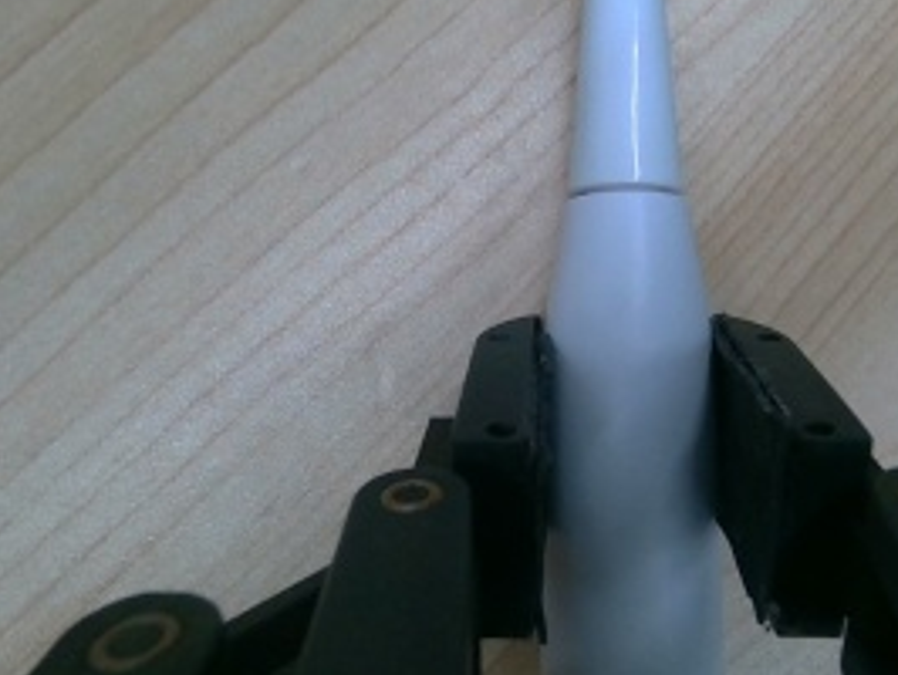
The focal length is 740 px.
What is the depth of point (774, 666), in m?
0.114
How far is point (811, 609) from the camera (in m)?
0.076
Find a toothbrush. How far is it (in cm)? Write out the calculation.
Location: (632, 659)
Endpoints: (555, 340), (707, 335)
Apparent size = √((707 - 555)² + (340 - 335)²) = 152 px
Real size ≈ 1.8 cm
Distance from the camera = focal length × real size / apparent size = 740 × 1.8 / 152 = 8.8 cm
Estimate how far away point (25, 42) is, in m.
0.106
